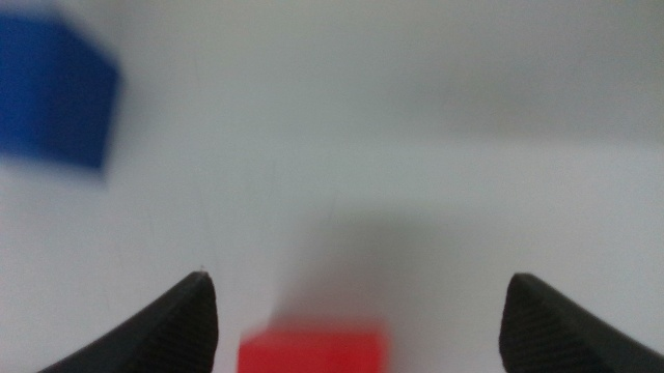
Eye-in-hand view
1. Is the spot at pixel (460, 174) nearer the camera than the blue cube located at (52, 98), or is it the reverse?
blue cube located at (52, 98)
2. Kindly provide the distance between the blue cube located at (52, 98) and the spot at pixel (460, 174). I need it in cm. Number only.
16.2
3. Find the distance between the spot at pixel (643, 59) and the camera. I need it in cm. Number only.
20.7
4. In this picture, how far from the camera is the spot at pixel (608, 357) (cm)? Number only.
7.8
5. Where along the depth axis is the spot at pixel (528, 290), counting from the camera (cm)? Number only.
10.5
